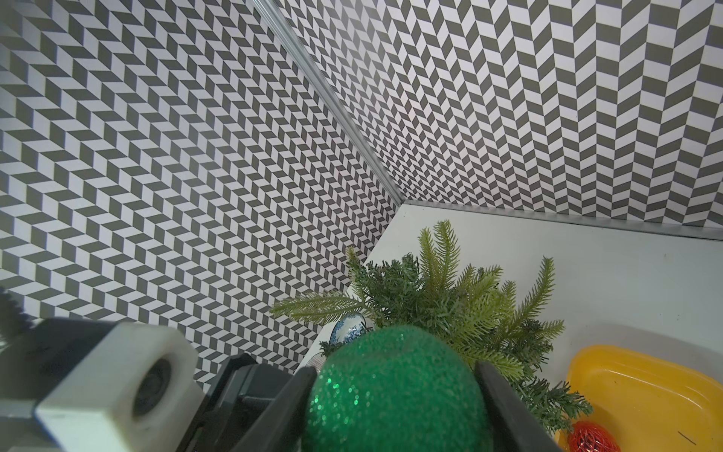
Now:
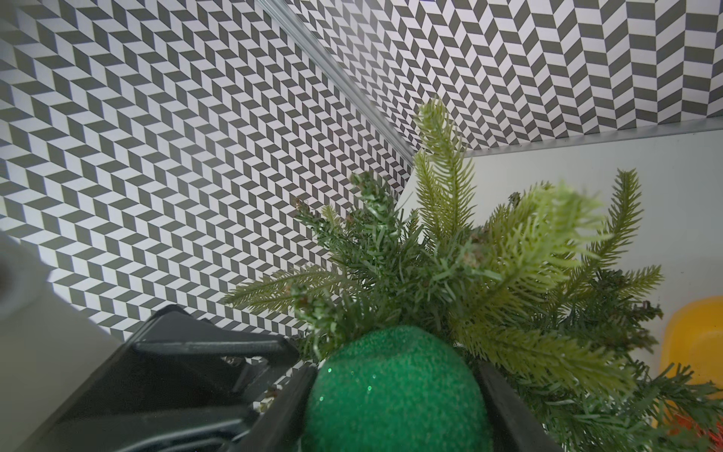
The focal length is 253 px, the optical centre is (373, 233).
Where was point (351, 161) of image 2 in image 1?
[347, 193]
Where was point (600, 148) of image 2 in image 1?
[543, 226]
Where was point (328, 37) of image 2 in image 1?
[345, 92]
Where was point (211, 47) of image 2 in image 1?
[246, 83]
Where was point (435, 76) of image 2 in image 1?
[429, 144]
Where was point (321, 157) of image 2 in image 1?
[322, 186]
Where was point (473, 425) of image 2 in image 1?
on the gripper
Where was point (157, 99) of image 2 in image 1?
[192, 118]
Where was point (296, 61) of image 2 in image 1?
[314, 104]
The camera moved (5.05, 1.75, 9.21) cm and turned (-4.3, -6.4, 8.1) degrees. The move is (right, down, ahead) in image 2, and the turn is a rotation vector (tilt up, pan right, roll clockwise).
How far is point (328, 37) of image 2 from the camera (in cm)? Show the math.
In image 1: (345, 92)
Lens distortion: small, but non-square pixels can throw off triangulation
Depth by eye ≈ 59.0 cm
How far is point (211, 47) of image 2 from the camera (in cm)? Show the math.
In image 1: (246, 83)
Lens distortion: small, but non-square pixels can throw off triangulation
Depth by eye ≈ 52.3 cm
